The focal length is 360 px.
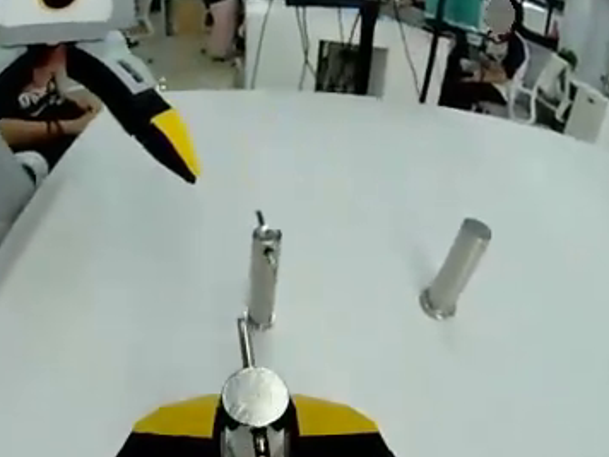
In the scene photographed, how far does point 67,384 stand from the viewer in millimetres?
148

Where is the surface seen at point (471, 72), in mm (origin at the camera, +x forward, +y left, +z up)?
(2086, -1143, 1008)

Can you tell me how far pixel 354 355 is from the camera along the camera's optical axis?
195 millimetres

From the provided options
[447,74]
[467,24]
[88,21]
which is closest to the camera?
[88,21]

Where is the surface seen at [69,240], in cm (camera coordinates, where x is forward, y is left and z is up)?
(23.1, 17.3, -0.8)

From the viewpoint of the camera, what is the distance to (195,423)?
87mm

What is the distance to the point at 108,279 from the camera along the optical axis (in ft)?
0.69

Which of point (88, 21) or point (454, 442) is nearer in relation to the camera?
point (454, 442)

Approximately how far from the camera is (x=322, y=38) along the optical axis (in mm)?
1840

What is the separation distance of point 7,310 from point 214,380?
0.14 meters

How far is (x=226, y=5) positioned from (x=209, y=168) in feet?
11.18

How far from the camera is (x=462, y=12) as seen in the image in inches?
56.96

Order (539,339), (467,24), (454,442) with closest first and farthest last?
1. (454,442)
2. (539,339)
3. (467,24)

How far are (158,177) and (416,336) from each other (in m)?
0.25

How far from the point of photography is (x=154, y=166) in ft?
1.07

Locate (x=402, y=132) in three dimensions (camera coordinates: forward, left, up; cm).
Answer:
(46.3, -13.4, 12.6)

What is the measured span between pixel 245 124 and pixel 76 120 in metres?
0.67

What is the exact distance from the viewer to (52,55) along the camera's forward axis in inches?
7.68

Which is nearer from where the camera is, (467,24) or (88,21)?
(88,21)

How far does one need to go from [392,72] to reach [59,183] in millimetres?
2042

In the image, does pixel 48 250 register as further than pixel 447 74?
No

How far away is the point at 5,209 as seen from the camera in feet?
0.79

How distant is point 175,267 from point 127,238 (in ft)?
0.16
